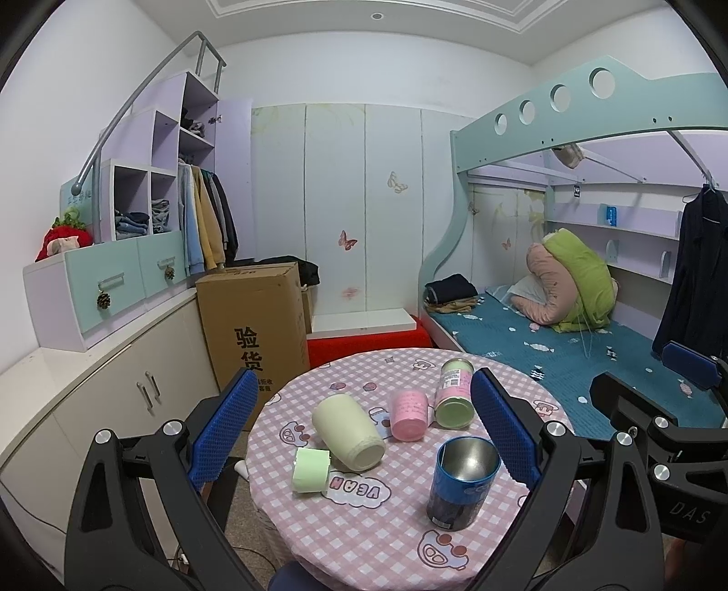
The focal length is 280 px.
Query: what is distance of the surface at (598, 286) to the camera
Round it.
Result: 120 centimeters
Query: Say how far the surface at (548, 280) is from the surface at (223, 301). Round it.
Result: 174 centimeters
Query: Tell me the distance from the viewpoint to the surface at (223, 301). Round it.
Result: 109 centimeters
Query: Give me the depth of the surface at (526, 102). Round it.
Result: 90 centimeters
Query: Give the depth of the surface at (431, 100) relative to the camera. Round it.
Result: 165 centimeters
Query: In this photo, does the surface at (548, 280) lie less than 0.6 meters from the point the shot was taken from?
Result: no
